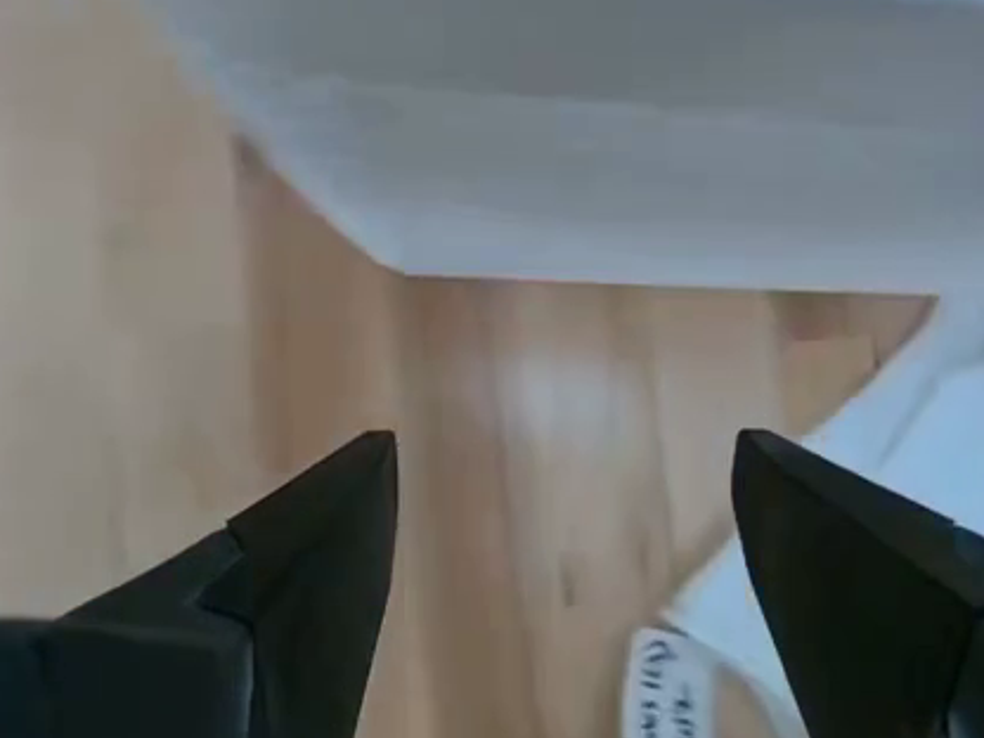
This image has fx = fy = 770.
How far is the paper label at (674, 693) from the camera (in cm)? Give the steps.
Physical size: about 2.9 cm
Endpoints: (623, 693), (713, 693)
Apparent size = 713 - 623 = 90 px
Depth = focal length * physical size / apparent size = 770 * 2.9 / 90 = 24.8 cm
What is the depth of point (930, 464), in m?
0.267
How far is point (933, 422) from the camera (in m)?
0.268
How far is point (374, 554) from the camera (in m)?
0.090
